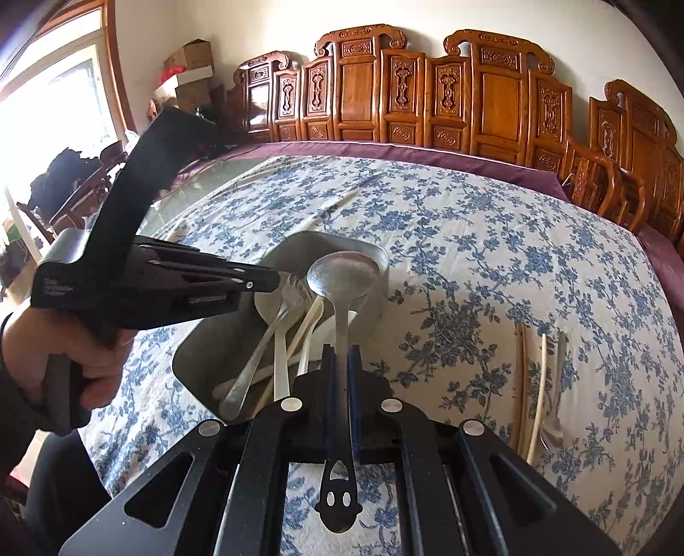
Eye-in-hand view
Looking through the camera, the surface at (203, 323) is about 21.4 cm away.
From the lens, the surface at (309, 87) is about 116.4 cm away.
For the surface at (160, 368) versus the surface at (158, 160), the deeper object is the surface at (160, 368).
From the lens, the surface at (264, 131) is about 144.9 cm away.
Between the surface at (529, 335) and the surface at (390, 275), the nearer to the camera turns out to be the surface at (529, 335).
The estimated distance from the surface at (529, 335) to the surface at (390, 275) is 17.5 cm.
